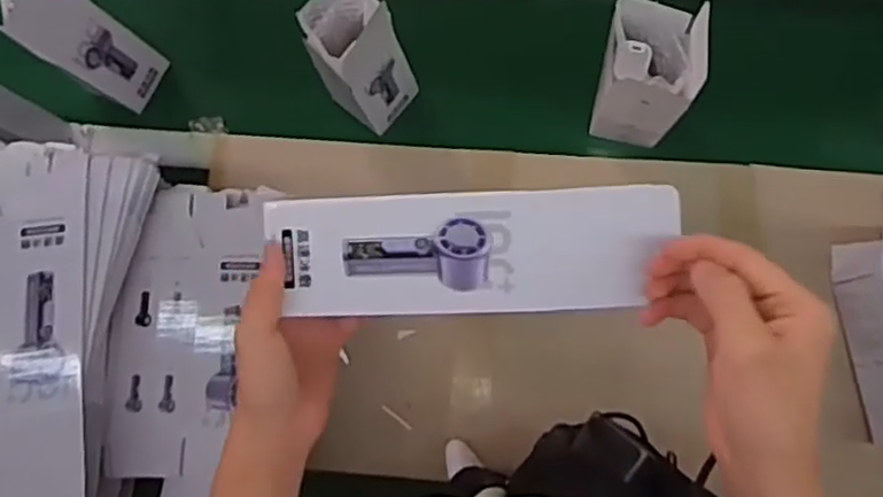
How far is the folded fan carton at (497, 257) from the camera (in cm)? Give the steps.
Edge pixels: (265, 237), (681, 218)
Real span ≈ 24.2 cm
Apparent span = sqrt((681 - 265)^2 + (237 - 218)^2) = 416 px
Focal length ≈ 760 px
Depth = focal length * real span / apparent span = 760 * 24.2 / 416 = 44.2 cm
